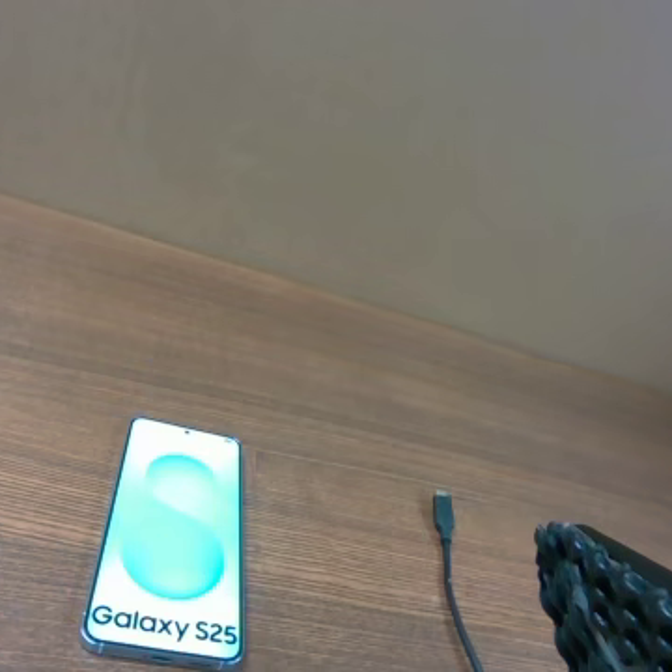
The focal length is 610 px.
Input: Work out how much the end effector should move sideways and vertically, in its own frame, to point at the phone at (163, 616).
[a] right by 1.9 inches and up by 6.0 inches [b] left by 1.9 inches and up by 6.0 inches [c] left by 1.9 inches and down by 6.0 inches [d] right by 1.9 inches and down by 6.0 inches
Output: [c]
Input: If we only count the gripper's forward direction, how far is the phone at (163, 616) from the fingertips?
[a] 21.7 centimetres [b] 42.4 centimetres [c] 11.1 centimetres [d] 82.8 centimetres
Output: [c]
